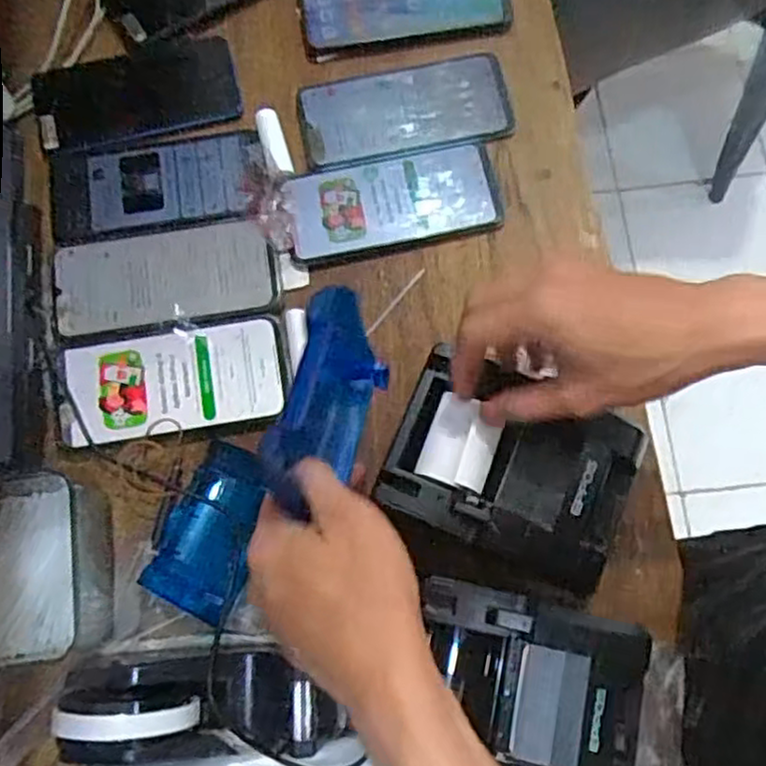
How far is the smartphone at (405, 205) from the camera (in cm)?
56.0
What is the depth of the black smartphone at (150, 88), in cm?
58.2
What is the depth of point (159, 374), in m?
0.52
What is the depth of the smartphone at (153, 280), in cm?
54.5
